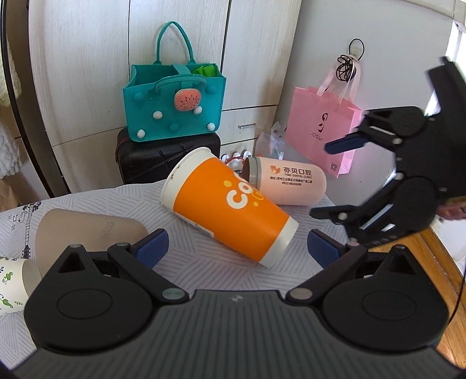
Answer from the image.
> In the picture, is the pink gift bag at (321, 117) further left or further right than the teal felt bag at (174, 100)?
Right
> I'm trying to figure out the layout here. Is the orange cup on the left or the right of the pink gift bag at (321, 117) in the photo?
Left
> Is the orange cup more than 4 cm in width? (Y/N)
Y
